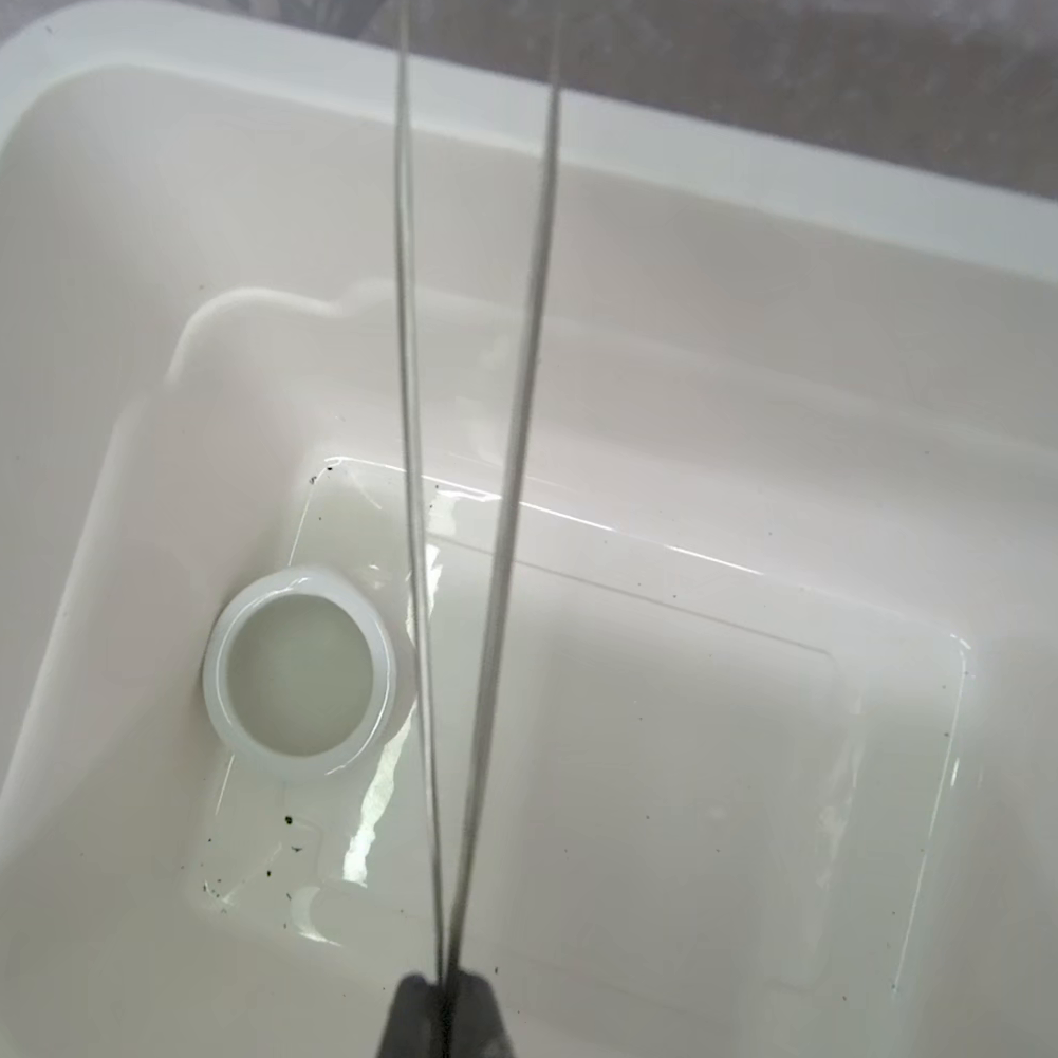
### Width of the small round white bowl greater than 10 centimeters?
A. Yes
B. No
B.

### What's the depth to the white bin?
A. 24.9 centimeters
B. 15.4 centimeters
A.

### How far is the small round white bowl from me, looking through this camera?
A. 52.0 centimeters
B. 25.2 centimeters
B.

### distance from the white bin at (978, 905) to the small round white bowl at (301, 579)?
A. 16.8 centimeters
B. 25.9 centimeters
B.

